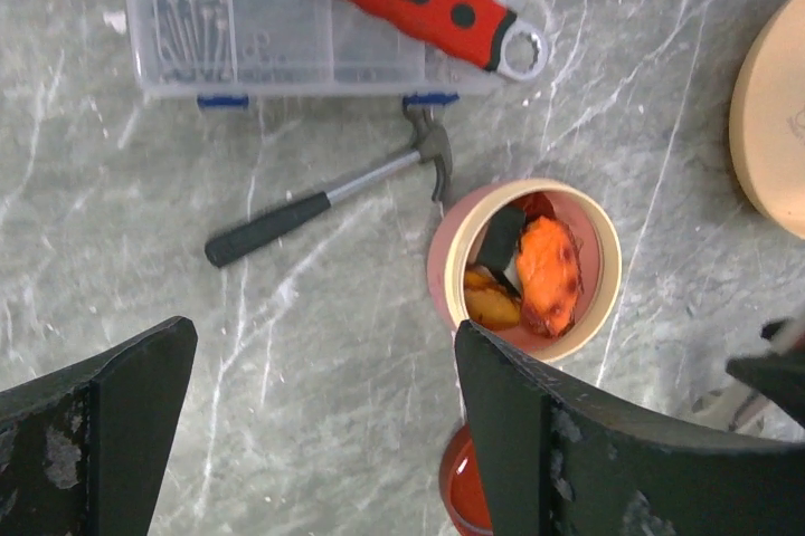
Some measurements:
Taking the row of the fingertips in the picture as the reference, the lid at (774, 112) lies above it.
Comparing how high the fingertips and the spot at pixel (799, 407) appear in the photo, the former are higher.
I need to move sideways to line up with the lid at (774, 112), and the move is 33 centimeters right.
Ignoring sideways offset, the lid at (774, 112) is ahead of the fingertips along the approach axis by 25 centimeters.
